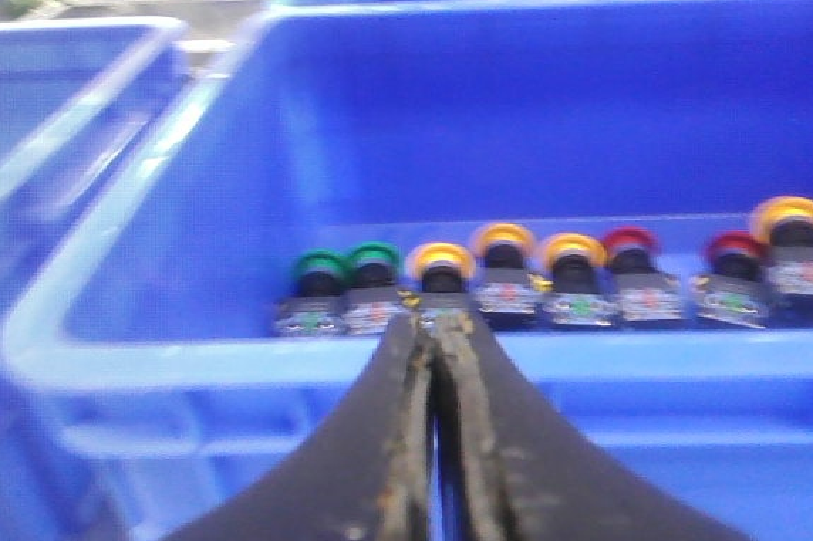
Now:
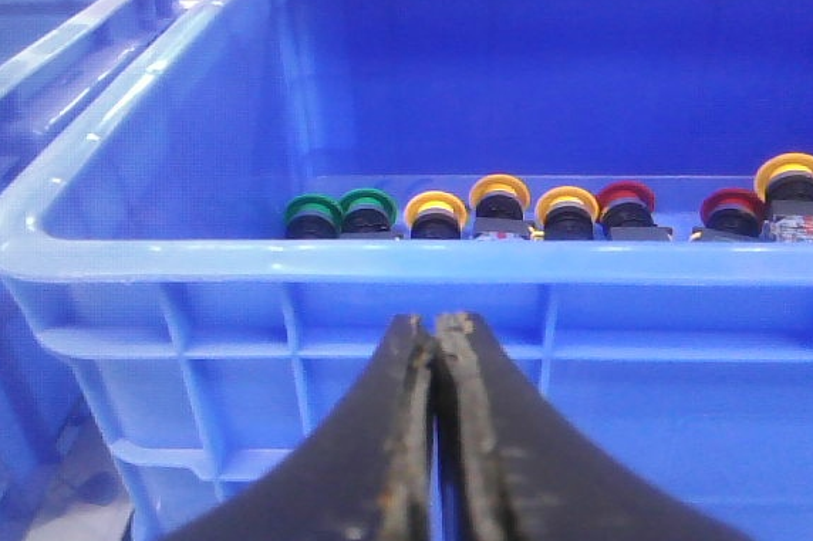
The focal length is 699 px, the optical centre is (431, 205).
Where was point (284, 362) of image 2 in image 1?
hidden
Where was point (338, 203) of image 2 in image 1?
[346, 258]
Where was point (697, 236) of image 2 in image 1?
[702, 282]
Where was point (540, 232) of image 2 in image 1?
[548, 281]
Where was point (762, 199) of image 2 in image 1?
[765, 243]
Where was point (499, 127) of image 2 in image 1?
[501, 173]
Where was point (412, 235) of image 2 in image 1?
[421, 287]
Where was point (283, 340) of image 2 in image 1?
[296, 434]
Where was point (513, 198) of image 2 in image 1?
[517, 247]
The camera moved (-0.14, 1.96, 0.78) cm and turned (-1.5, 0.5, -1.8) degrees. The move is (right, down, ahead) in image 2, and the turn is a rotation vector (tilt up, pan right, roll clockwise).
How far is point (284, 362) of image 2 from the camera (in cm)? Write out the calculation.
Same point in image 1: hidden, so can't triangulate
Depth: about 18.3 cm
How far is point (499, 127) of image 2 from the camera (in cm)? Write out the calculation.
Same point in image 1: (501, 173)
Lens distortion: small
Corrected for the turn = (501, 173) rotated by (1.5, -0.5, 1.8) degrees = (496, 157)
Shift in y = 157 - 127 = 30 px
Pixels from centre = 157 - 205 = -48 px
Depth = (focal length * move down - pixels from centre * move ahead) / shift = (699 * 1.96 - (-48) * 0.78) / 30 = (1370.04 - (-37.44)) / 30 = 1407.48 / 30 = 46.9 cm
